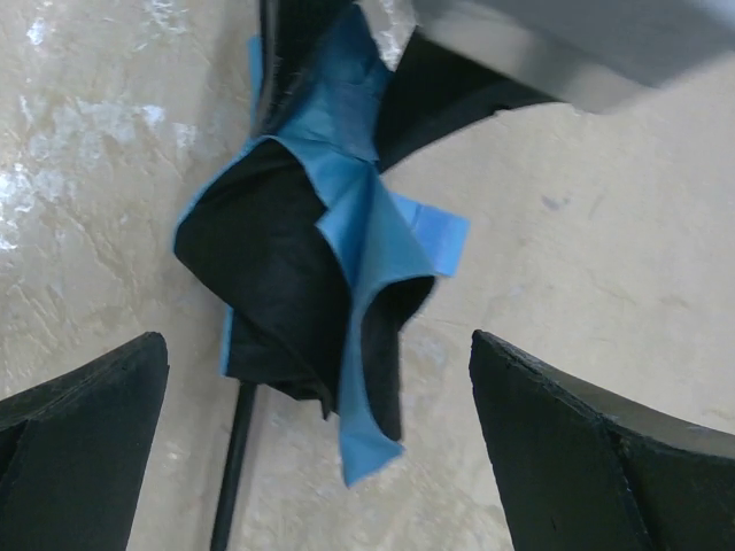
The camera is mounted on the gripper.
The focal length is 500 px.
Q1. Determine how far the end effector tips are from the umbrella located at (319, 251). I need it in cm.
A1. around 4.4 centimetres

